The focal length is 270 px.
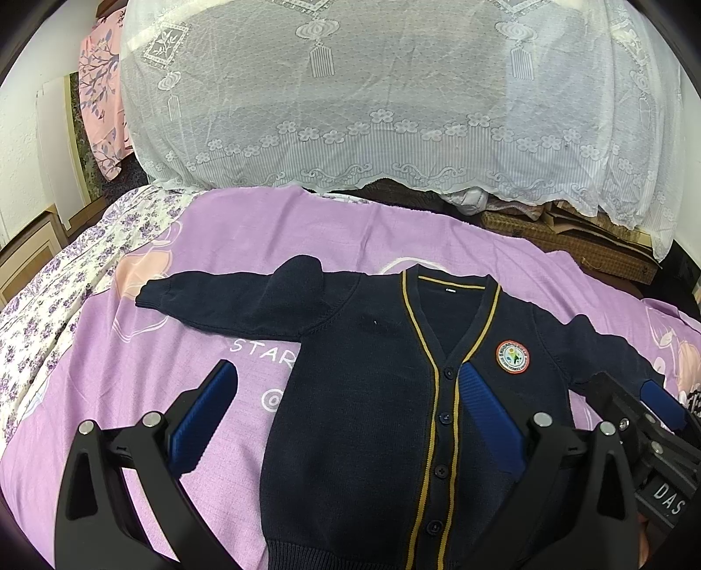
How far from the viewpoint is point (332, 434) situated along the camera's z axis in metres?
0.23

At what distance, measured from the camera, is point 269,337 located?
310 millimetres

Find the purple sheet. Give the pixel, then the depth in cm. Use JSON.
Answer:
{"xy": [218, 245], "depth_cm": 46.6}

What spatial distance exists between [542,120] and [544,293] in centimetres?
38.1

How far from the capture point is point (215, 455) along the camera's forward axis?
197 millimetres

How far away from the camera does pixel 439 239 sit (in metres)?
0.46

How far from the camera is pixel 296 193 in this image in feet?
1.83

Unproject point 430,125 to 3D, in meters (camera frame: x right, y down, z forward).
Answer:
(0.185, -0.361, 0.500)

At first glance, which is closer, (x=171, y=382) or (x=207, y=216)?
(x=171, y=382)

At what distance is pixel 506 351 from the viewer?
0.30 m

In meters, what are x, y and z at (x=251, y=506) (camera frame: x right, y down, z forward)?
(-0.084, 0.192, 0.167)

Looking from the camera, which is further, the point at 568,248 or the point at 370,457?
the point at 568,248

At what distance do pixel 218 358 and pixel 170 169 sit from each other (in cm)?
76.1

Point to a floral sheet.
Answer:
[52, 316]

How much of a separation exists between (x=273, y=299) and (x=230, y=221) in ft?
0.93

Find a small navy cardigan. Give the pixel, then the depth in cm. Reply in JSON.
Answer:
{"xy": [363, 394], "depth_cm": 26.2}

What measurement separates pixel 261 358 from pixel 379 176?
509mm

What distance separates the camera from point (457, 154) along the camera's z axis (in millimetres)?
518

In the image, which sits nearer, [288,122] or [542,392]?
[542,392]

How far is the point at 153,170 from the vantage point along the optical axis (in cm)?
71.5

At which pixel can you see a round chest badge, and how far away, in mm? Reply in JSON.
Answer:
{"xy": [512, 356], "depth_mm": 289}
